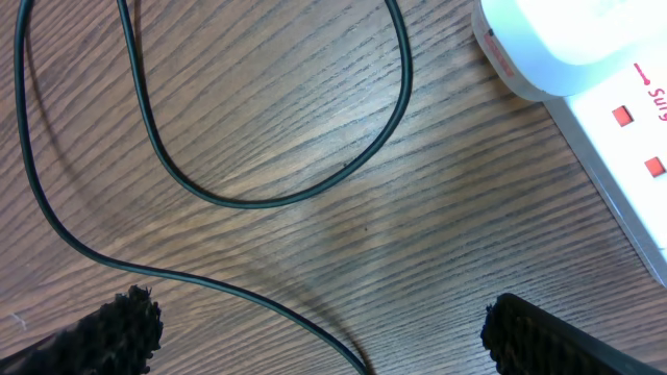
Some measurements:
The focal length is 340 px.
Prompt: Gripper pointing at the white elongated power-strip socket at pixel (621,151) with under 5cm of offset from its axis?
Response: nope

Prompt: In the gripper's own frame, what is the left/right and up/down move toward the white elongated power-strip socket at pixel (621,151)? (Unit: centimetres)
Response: 10.9 right, then 3.1 up

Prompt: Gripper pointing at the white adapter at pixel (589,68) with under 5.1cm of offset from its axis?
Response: nope

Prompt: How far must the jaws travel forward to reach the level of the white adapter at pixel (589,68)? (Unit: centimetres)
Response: 3.0

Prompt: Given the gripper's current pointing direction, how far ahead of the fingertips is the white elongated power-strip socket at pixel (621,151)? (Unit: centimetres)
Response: 4.8

